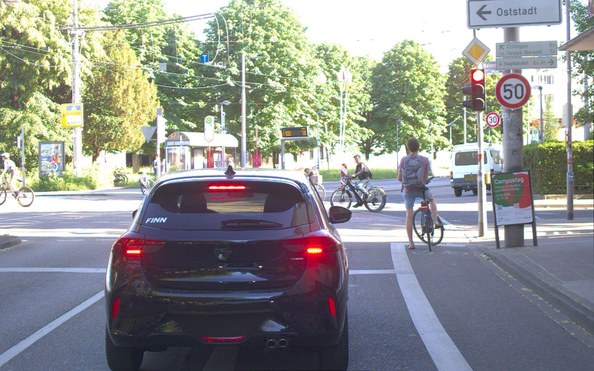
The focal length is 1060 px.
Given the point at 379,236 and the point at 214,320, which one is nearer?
the point at 214,320

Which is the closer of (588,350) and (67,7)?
(588,350)

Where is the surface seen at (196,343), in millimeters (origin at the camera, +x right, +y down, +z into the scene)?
(-633, 1036, 6845)

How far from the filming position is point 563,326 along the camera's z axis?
9769 millimetres

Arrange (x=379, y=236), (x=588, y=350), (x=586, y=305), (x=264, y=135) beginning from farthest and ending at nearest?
(x=264, y=135) → (x=379, y=236) → (x=586, y=305) → (x=588, y=350)

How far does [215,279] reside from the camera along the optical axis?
695cm

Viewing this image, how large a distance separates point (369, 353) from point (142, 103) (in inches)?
2196

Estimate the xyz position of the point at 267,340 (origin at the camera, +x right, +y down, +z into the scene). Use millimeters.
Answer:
(-182, 1025, 6896)

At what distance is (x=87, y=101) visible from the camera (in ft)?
181

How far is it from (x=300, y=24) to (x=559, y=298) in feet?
216

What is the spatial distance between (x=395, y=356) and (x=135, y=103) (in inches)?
2255

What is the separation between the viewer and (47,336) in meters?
9.11

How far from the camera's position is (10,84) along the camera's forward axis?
60.7m

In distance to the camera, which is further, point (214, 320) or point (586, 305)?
point (586, 305)

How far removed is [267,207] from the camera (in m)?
7.27

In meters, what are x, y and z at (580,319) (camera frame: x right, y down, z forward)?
(2.68, 1.29, 9.96)

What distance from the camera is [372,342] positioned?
8960 mm

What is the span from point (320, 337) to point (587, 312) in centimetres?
390

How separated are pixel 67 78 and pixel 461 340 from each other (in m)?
52.6

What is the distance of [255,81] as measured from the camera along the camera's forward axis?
77.7 metres

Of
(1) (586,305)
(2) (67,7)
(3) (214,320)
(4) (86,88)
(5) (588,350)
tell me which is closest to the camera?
(3) (214,320)

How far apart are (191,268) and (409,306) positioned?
175 inches

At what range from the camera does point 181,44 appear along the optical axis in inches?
2963
